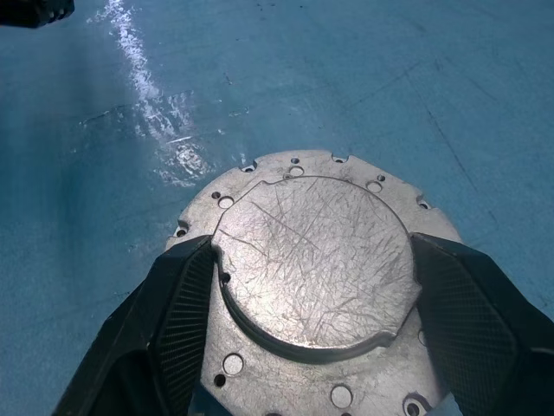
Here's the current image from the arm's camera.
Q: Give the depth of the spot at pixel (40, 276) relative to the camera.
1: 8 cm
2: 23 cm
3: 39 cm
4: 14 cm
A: 4
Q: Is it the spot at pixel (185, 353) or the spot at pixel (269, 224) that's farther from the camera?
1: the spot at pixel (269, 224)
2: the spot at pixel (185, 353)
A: 1
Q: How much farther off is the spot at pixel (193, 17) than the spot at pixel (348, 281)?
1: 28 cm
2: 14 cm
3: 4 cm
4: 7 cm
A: 2
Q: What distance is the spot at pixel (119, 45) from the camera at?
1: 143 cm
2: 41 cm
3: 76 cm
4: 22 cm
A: 4
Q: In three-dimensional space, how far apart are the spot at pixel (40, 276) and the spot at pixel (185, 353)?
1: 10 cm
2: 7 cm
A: 1
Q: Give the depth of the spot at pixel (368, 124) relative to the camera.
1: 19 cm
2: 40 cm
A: 1
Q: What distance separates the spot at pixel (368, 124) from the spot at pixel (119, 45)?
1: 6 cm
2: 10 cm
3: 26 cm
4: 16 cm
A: 4
